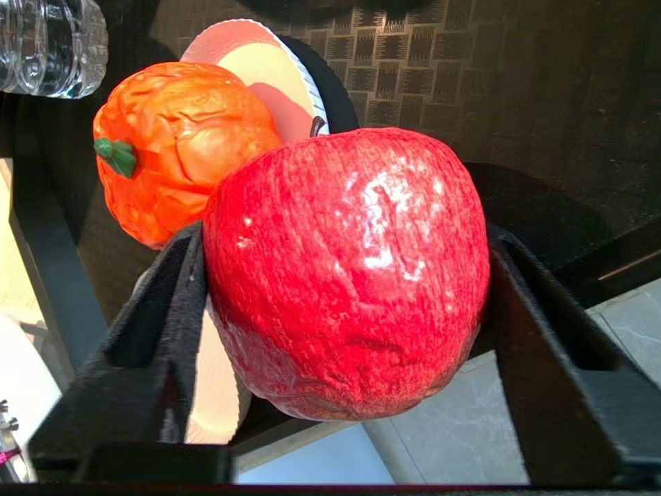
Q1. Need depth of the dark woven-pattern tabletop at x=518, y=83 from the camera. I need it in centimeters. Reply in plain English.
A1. The depth of the dark woven-pattern tabletop at x=518, y=83 is 13.0 centimeters.

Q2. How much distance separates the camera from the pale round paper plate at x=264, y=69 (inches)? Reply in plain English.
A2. The range from the camera to the pale round paper plate at x=264, y=69 is 7.0 inches.

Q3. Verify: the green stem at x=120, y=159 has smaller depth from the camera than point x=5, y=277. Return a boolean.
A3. True

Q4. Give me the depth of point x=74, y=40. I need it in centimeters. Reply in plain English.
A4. Measured from the camera, point x=74, y=40 is 24.5 centimeters away.

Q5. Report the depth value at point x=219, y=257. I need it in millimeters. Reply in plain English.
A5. Point x=219, y=257 sits 95 millimeters from the camera.

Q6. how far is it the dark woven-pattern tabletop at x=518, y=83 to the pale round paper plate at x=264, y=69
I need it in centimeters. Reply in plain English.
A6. distance from the dark woven-pattern tabletop at x=518, y=83 to the pale round paper plate at x=264, y=69 is roughly 9.8 centimeters

